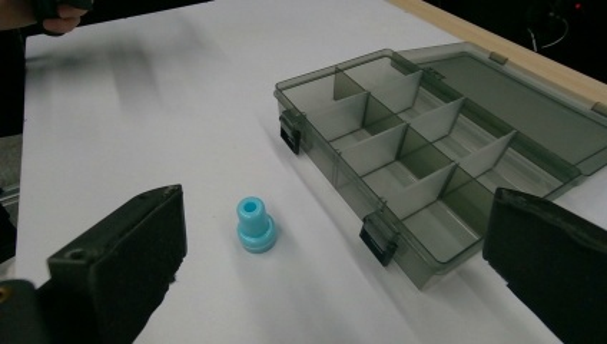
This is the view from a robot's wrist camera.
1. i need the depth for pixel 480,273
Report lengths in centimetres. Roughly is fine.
20 centimetres
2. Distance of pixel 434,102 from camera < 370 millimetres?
yes
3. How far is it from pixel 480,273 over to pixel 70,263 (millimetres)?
220 millimetres
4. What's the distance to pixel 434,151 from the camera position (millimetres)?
222 millimetres
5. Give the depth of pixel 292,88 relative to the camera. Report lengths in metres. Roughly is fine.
0.28 metres
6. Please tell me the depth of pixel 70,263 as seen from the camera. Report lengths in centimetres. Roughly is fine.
5 centimetres
